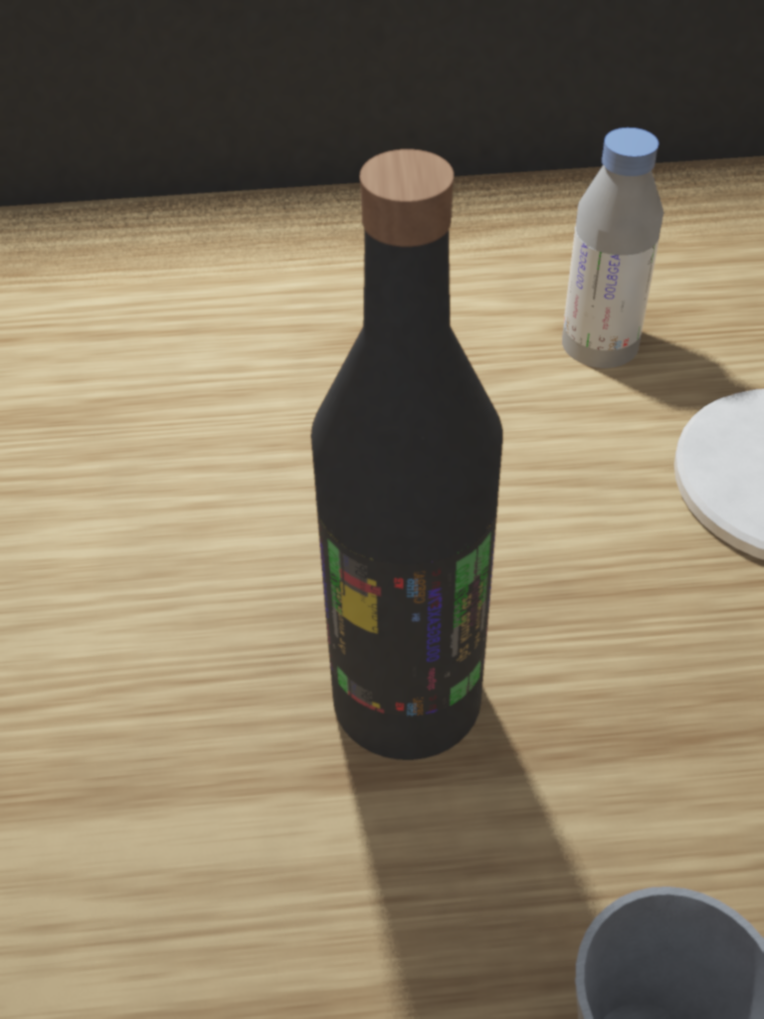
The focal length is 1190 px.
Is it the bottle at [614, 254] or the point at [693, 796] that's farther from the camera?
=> The bottle at [614, 254].
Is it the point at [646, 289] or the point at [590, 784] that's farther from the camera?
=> The point at [646, 289].
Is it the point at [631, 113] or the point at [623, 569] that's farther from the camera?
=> The point at [631, 113].
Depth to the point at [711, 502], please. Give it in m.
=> 0.672 metres.
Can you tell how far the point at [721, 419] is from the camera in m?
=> 0.717 metres.
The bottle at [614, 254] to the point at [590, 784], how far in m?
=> 0.317 metres.
